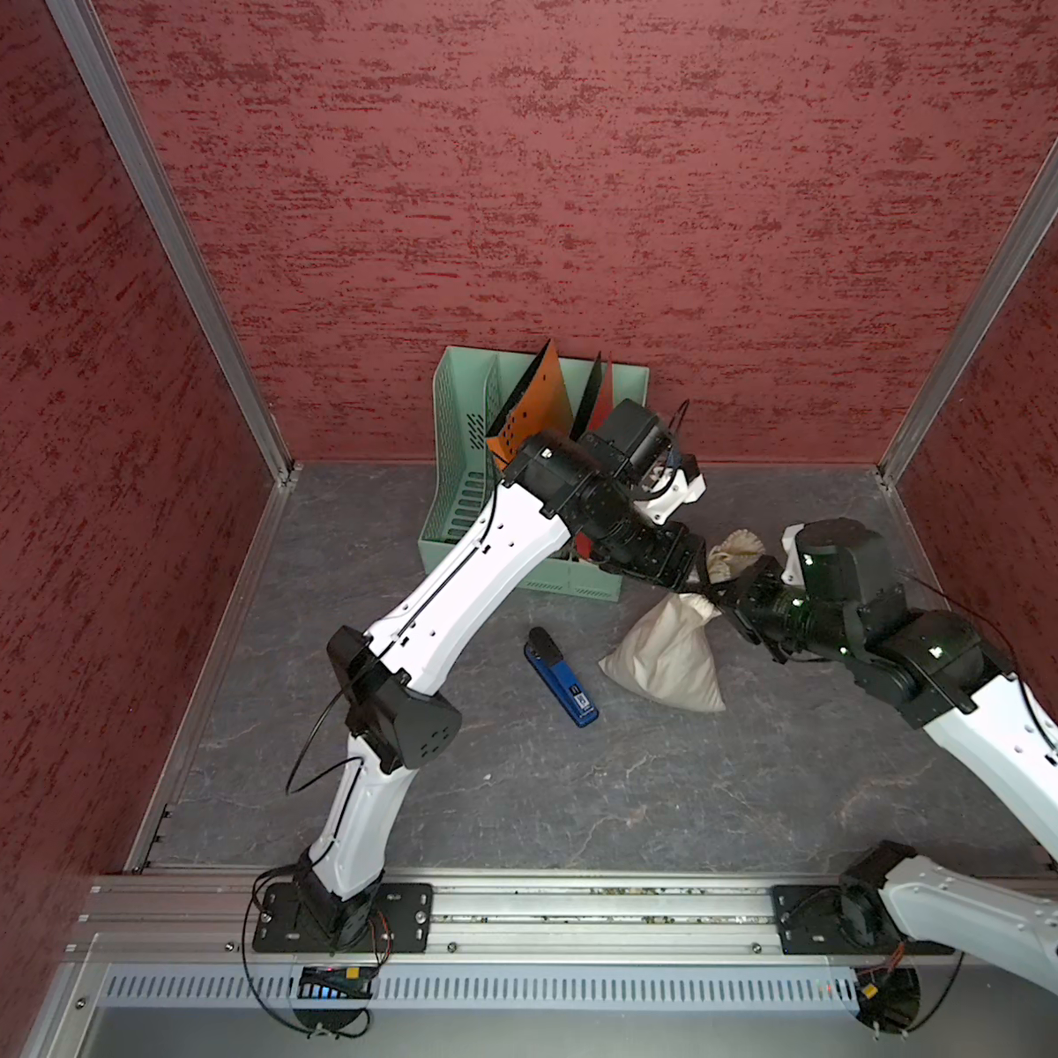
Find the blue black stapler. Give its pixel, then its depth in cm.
(562, 680), 91.3 cm
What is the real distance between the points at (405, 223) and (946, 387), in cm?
92.6
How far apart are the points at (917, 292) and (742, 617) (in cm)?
69.3
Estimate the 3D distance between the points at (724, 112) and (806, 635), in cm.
64.9
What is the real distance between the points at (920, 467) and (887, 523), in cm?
12.7
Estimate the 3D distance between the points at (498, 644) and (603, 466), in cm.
53.0
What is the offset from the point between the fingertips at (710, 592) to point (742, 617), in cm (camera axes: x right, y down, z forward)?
0.8, 1.4, -10.1
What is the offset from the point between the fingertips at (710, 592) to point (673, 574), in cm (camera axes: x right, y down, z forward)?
-5.7, -2.6, -8.2
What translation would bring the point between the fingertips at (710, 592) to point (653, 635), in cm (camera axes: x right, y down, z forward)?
-5.3, 6.1, 7.1
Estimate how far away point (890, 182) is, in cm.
86.3
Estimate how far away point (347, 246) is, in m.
0.933
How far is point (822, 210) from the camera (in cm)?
88.8
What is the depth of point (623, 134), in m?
0.810
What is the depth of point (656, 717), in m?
0.918
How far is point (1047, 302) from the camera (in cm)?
88.5
